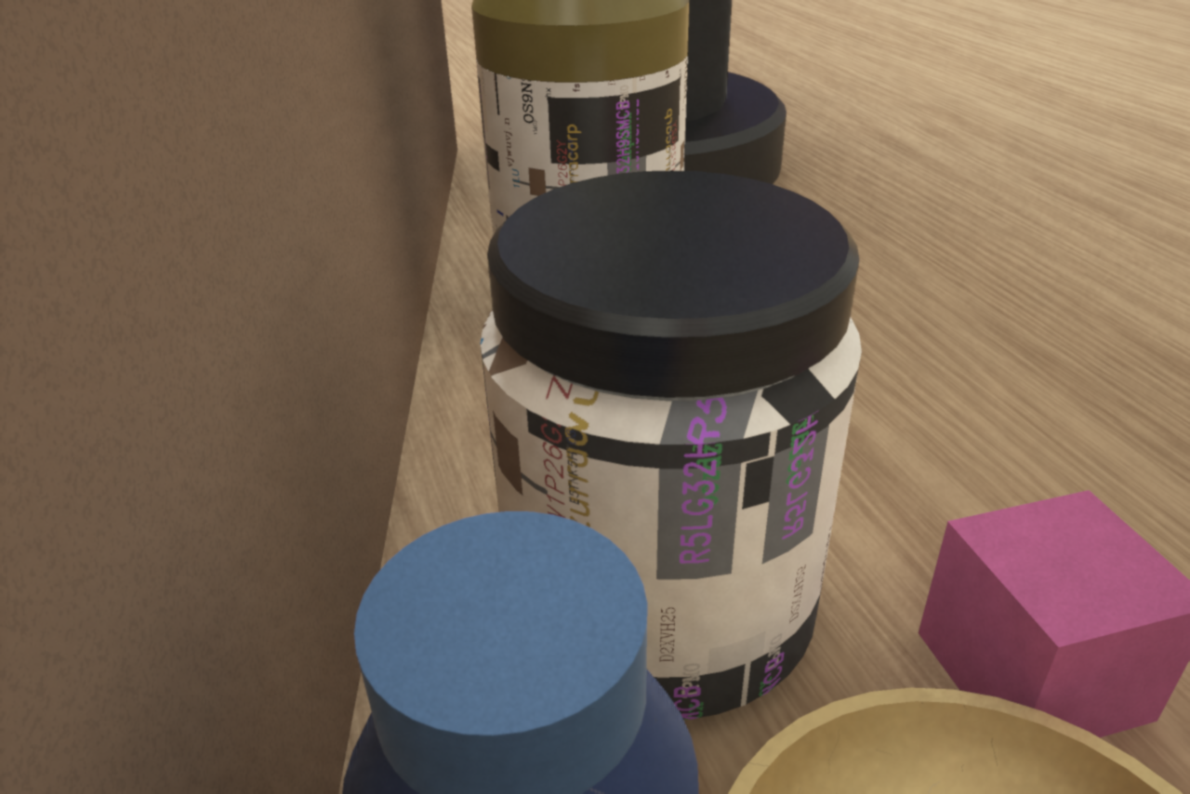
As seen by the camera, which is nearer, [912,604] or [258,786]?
[258,786]

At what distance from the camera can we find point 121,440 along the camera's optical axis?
0.098m

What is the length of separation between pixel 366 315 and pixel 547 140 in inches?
3.14

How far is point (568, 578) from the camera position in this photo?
0.097m

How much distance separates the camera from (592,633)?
0.298 ft

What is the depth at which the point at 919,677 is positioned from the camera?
19.8 cm

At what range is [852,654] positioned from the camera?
0.203 metres

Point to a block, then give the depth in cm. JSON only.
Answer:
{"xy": [1060, 613], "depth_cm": 16.7}

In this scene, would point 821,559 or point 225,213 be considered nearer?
point 225,213

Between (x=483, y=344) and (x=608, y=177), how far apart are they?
0.147ft

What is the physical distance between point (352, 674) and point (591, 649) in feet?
0.401

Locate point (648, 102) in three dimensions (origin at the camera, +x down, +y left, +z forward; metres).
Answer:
(-0.086, -0.016, 0.265)

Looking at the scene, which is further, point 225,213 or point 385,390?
point 385,390

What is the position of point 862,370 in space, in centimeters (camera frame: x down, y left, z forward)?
(-0.9, -8.8, 29.8)

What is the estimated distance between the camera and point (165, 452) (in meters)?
0.108

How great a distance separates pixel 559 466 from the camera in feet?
0.505

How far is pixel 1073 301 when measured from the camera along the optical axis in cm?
33.3

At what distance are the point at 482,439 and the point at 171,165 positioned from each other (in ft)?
0.538
